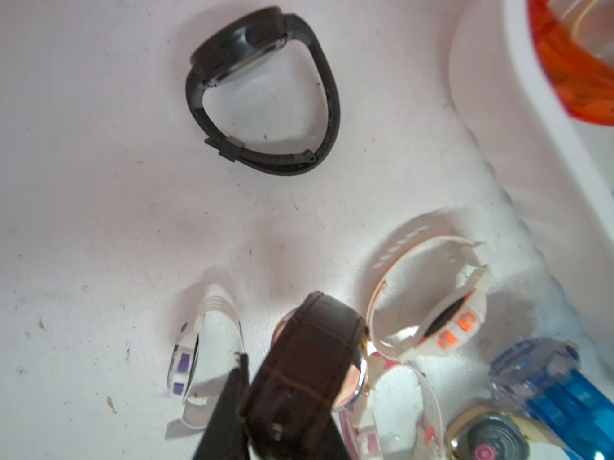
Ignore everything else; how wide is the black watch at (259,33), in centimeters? roughly 6.3 cm
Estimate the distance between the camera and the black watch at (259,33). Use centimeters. roughly 11.5 cm
